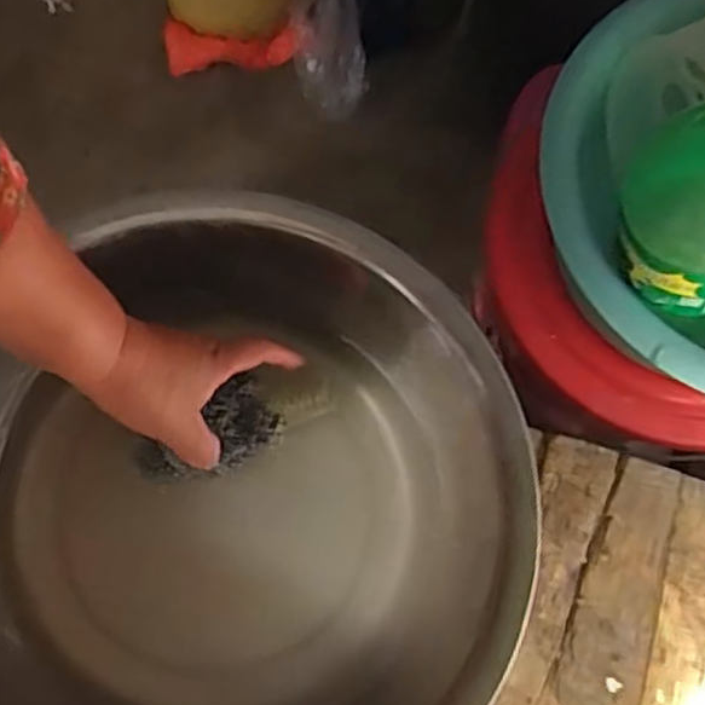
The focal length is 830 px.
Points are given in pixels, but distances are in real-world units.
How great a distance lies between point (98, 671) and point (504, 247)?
1.681 feet

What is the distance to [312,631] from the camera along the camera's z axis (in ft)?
1.778

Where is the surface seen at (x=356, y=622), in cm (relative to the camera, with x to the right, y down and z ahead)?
(0.1, 17.5, 53.9)

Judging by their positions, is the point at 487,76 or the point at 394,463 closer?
the point at 394,463

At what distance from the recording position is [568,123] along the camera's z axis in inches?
26.75

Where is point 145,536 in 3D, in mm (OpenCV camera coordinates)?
(-148, 131, 581)

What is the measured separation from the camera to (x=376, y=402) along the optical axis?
0.585 meters

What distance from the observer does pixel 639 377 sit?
28.87 inches

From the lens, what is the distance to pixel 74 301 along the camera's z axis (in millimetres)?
433

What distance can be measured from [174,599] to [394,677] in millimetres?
161

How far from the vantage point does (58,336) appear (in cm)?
43.1

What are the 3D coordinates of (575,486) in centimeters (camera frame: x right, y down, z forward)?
(15.5, 9.5, 60.1)

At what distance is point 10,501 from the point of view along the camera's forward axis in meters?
0.558

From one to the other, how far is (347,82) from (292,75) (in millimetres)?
139

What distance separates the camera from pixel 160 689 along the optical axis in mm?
520

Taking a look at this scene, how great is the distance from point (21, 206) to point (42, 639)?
0.290 m

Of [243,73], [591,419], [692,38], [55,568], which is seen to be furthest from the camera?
[243,73]

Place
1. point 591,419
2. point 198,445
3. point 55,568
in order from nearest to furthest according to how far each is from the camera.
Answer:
point 198,445, point 55,568, point 591,419

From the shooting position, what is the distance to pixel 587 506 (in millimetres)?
597

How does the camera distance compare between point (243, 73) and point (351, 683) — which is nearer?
point (351, 683)

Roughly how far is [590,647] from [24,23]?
1.466m

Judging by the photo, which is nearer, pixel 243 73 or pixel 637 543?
pixel 637 543
